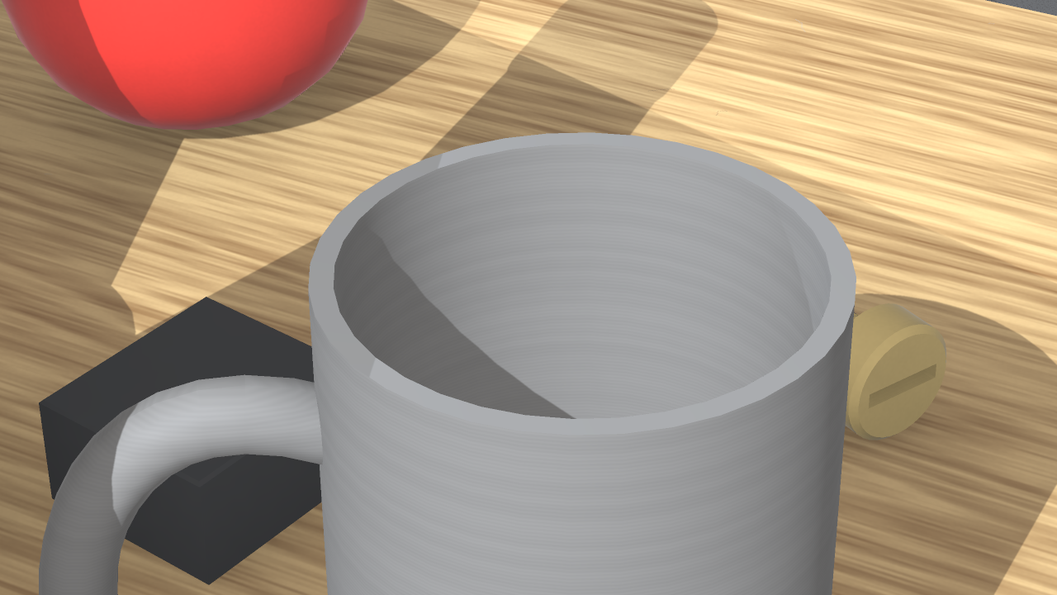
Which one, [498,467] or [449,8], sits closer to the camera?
[498,467]

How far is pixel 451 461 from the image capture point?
28.9cm

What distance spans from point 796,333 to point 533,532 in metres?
0.055

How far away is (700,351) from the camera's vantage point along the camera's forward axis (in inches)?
13.65

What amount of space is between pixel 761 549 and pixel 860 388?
5.56 inches

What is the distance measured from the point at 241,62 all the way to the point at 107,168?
0.137 ft

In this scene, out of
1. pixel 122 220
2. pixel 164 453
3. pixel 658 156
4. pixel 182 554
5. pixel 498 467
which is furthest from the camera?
pixel 122 220

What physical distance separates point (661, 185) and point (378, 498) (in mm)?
62

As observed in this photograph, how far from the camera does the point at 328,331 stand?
29.9cm

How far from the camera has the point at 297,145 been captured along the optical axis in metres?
0.537

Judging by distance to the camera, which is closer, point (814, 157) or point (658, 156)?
point (658, 156)

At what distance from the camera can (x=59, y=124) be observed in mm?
544

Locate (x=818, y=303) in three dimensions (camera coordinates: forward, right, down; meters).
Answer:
(0.318, 0.036, 0.001)

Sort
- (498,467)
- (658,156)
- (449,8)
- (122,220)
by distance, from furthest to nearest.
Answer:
(449,8) → (122,220) → (658,156) → (498,467)

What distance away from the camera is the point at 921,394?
45.0 centimetres

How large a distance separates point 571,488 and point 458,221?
0.060m

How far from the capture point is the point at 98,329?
1.578 feet

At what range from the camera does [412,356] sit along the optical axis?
342mm

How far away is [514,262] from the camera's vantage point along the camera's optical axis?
0.343m

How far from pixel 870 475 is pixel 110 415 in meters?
0.130

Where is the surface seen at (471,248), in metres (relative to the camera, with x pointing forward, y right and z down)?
(0.339, -0.007, -0.006)

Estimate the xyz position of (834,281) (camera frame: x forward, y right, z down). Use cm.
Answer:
(30.7, 3.7, -0.2)

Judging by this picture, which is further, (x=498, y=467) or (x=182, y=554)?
(x=182, y=554)
